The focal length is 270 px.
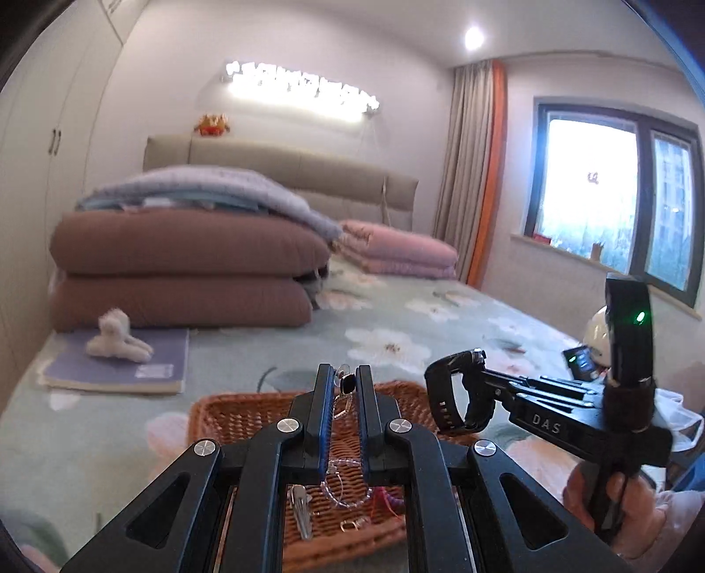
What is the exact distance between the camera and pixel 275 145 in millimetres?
1416

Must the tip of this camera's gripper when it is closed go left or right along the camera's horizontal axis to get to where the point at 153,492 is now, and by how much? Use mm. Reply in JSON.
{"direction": "left", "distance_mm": 49}

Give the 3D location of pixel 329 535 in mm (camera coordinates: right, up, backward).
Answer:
(-16, -207, -174)

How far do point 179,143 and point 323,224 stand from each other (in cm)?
123.4

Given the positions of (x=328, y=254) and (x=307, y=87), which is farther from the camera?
(x=307, y=87)

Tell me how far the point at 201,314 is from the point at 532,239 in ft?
6.713

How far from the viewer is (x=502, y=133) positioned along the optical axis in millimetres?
1637

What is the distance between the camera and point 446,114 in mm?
1973

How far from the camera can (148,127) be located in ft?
3.596

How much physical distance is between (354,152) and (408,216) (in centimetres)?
63.6

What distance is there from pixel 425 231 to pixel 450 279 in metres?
0.897

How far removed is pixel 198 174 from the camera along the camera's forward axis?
55.9 cm

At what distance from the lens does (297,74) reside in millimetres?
1278

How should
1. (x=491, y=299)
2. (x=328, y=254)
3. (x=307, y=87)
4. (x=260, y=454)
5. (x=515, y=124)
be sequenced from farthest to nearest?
(x=515, y=124), (x=307, y=87), (x=491, y=299), (x=328, y=254), (x=260, y=454)

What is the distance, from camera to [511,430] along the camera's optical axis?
1.152ft

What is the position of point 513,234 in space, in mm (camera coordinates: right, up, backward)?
(1262, 510, -1742)

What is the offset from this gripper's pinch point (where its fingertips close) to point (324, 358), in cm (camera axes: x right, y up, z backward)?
(-4.3, -7.1, -36.6)

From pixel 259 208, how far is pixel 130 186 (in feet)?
1.081

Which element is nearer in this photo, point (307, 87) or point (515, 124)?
point (307, 87)

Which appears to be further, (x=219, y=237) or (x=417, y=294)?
(x=417, y=294)

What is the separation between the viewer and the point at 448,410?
0.166 m

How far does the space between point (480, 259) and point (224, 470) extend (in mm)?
2210

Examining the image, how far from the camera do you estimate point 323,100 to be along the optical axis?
5.030 feet

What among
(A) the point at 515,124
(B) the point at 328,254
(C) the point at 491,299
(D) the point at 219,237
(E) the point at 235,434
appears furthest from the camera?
(A) the point at 515,124

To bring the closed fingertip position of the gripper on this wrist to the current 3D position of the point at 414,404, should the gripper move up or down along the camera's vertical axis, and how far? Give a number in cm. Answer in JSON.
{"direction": "down", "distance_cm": 10.3}

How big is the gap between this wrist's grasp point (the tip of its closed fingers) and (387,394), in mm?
229

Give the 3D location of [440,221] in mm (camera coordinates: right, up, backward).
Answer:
(827, 717, -2254)
